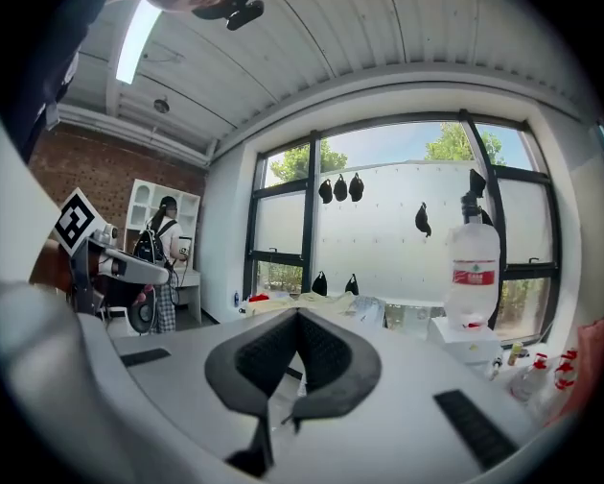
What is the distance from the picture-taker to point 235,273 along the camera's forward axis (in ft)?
5.73

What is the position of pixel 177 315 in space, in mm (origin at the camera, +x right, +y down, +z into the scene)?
(-1933, 1159, 1694)

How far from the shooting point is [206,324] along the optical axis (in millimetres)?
1712

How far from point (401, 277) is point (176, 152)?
328.1 cm

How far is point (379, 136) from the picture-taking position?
1.19 metres

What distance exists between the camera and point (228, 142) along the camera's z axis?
72.05 inches

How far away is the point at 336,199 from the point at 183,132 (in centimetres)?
270.8

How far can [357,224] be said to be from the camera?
1280 millimetres

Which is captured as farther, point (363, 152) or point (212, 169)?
point (212, 169)

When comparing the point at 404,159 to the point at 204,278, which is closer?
the point at 404,159

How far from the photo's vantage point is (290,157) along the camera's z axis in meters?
1.73

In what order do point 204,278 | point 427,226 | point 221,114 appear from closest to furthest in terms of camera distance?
1. point 427,226
2. point 221,114
3. point 204,278

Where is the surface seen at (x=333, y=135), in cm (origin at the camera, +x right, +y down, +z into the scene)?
(36.9, -122.6, 144.7)

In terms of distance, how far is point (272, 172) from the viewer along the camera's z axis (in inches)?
73.84

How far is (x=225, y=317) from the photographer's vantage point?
1.64 meters

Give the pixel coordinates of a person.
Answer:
[167,310]

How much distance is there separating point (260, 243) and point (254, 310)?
1.22 m

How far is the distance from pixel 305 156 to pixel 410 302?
73.36 inches
